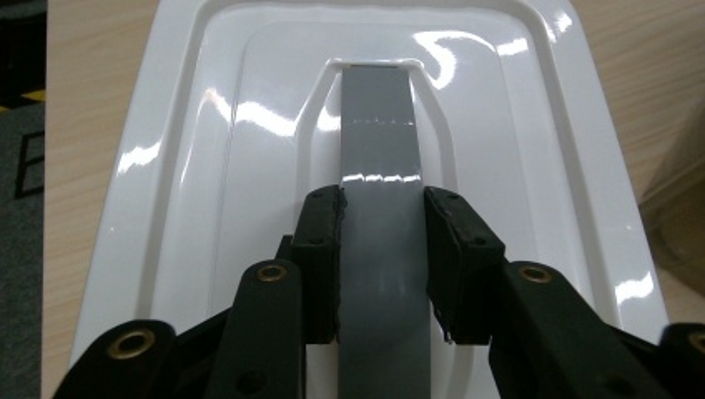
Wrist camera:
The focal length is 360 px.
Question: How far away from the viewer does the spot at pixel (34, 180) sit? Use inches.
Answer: About 35.7 in.

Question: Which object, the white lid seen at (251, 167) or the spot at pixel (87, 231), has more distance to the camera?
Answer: The farther one is the spot at pixel (87, 231).

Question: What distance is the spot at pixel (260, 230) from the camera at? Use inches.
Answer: Roughly 4.2 in.

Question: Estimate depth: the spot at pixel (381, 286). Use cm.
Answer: 9.2 cm.

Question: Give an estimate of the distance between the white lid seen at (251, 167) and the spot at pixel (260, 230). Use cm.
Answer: Around 2.2 cm.

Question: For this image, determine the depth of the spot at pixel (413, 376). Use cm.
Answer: Its depth is about 8.5 cm.

